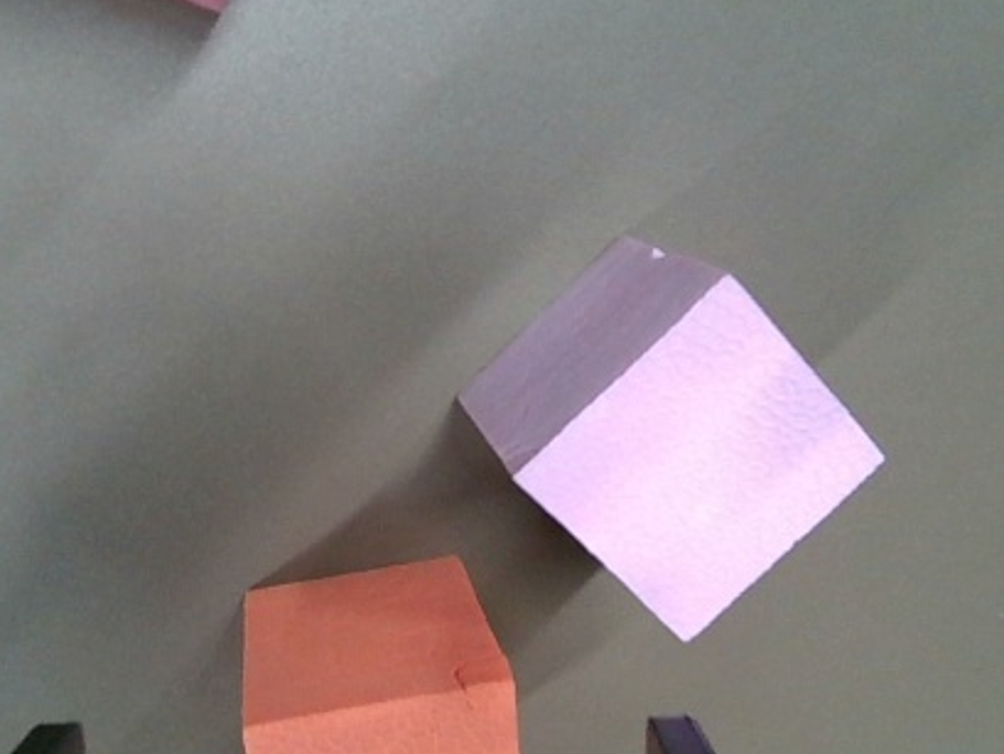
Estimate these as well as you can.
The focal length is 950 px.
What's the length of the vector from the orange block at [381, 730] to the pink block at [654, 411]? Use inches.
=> 3.5 in
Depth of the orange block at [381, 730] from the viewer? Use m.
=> 0.202 m
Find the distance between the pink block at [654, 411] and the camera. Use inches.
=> 7.5 in
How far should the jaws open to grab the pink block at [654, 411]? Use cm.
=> 7.8 cm
